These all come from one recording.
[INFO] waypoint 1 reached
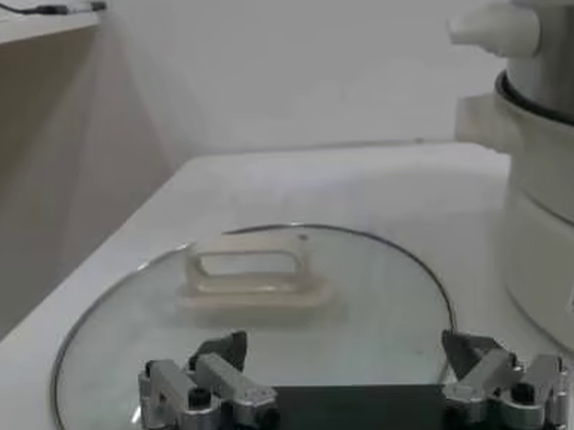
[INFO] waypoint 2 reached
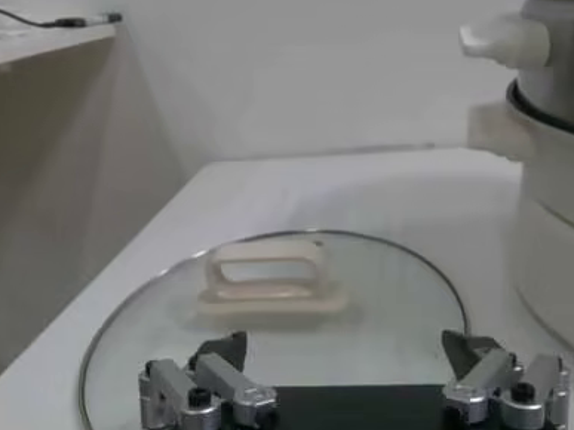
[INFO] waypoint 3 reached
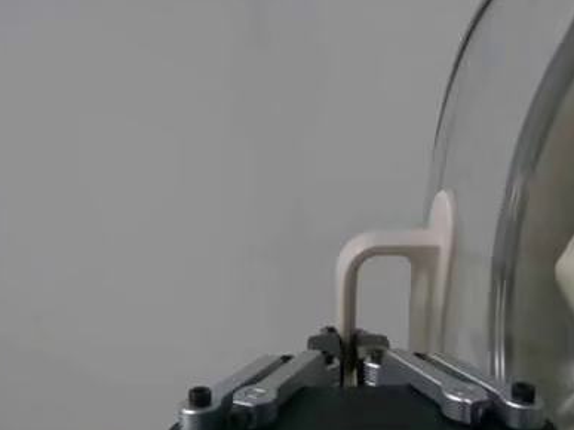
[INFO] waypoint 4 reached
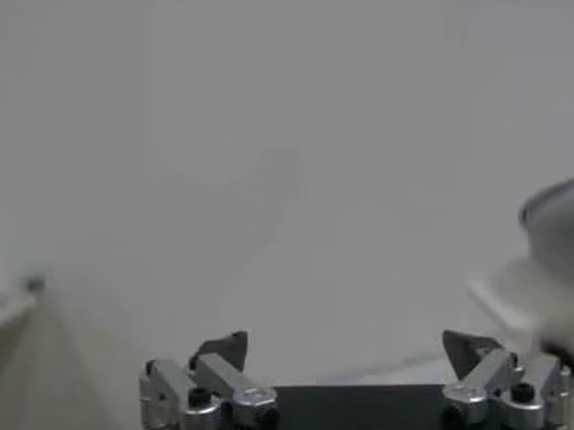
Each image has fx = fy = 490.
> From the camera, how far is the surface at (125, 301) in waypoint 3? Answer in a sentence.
Its depth is about 627 millimetres.
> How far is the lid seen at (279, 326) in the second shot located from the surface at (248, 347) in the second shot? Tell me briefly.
About 29 millimetres.
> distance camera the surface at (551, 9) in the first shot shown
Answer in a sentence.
It's roughly 233 millimetres from the lens.
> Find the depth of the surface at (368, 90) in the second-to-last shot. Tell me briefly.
Close to 542 millimetres.
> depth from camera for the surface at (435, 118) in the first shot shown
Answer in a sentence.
It's roughly 647 millimetres from the lens.
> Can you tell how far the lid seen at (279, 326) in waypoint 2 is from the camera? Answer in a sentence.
It's about 369 millimetres away.
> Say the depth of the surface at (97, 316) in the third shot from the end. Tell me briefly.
Depth: 428 millimetres.
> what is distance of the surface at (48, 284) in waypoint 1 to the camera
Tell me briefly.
Approximately 911 millimetres.
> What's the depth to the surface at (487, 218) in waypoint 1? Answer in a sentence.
The depth is 452 millimetres.
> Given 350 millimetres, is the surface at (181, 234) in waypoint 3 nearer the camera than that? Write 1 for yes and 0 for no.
0
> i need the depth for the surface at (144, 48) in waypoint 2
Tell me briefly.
Depth: 695 millimetres.
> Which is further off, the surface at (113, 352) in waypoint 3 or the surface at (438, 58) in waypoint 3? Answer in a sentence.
The surface at (113, 352) in waypoint 3 is more distant.
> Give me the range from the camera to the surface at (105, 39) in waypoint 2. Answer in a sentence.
The camera is 701 millimetres from the surface at (105, 39) in waypoint 2.
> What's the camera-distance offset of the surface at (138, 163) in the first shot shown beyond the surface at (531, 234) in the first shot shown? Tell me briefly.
475 millimetres more distance.
